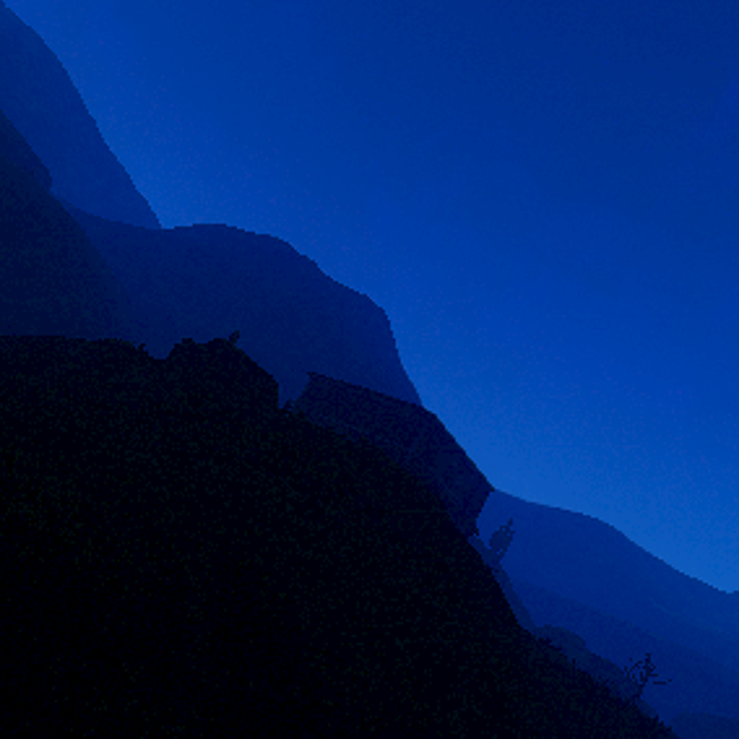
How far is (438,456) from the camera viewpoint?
44.4 m

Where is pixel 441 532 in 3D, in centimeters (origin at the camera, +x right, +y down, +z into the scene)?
(196, 486, 2519)

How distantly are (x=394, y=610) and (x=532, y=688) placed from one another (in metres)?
5.41

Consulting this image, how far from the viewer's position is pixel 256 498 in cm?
2237

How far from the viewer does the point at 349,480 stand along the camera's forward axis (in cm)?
2485

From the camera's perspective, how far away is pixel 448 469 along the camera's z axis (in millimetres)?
45724

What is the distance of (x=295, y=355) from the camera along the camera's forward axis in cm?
7895

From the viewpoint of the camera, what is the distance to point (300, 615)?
65.9ft

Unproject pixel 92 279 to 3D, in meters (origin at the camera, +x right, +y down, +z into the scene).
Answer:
(-21.05, -6.68, 60.47)

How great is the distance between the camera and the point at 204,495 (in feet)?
69.7

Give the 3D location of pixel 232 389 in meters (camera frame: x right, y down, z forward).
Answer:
(-5.25, 0.74, 30.55)

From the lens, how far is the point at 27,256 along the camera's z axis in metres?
55.0

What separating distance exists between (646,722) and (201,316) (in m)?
55.5

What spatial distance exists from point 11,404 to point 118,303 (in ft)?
145

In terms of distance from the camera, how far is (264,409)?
88.3 feet

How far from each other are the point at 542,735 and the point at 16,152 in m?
64.1

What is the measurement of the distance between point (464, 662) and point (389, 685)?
3.05m
